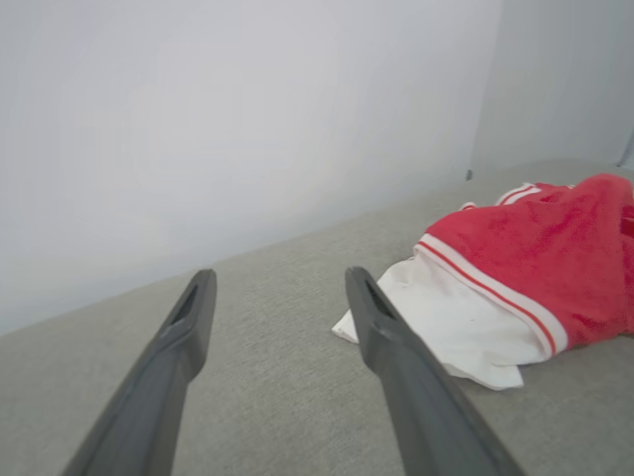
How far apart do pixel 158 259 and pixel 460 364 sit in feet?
1.39

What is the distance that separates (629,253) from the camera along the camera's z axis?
26.4 cm

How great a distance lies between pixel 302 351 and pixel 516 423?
0.485ft

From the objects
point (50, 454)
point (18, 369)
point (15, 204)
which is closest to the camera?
point (50, 454)

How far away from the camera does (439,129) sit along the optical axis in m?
0.68

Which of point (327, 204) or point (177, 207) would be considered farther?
point (327, 204)

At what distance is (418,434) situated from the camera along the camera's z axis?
2.54 inches

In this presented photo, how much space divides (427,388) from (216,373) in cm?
22.5

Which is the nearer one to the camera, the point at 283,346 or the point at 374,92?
the point at 283,346

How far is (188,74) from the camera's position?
0.39 meters

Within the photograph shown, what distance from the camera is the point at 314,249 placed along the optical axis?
0.40m

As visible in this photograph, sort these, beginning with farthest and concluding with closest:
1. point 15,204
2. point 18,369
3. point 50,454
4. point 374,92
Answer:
point 374,92, point 15,204, point 18,369, point 50,454

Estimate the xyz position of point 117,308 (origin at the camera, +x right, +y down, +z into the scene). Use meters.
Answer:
(-0.214, 0.076, 0.333)

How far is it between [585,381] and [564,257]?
8.8cm

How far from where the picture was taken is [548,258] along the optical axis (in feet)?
0.89

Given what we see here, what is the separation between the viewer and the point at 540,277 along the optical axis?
0.27 metres

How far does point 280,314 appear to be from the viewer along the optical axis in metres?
0.30

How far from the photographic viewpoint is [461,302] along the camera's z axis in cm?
27.8

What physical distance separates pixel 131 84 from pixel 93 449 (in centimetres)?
42.3

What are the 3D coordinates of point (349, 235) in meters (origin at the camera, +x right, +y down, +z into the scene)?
(0.040, -0.004, 0.422)

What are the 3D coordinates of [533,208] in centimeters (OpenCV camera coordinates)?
(17.8, -2.5, 28.6)

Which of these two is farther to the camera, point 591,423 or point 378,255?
point 378,255

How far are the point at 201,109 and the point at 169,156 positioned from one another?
0.08 m
